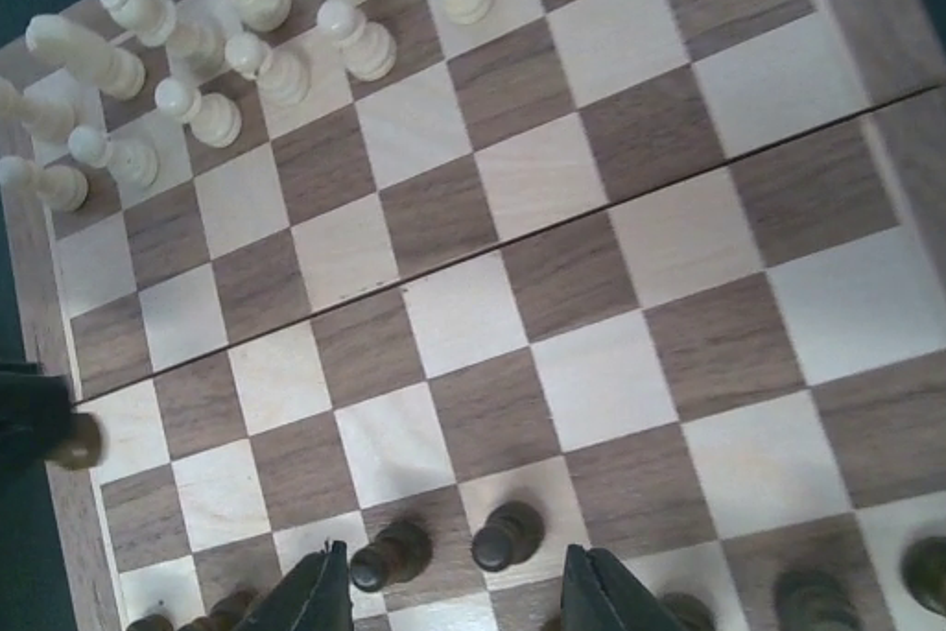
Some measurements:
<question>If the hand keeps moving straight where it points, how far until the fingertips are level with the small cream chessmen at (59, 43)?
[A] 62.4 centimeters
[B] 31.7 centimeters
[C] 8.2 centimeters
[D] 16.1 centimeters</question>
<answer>[D] 16.1 centimeters</answer>
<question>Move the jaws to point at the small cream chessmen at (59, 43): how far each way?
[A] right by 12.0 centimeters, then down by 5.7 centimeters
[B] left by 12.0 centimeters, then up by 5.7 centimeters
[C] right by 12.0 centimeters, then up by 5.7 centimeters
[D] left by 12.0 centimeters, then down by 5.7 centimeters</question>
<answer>[B] left by 12.0 centimeters, then up by 5.7 centimeters</answer>
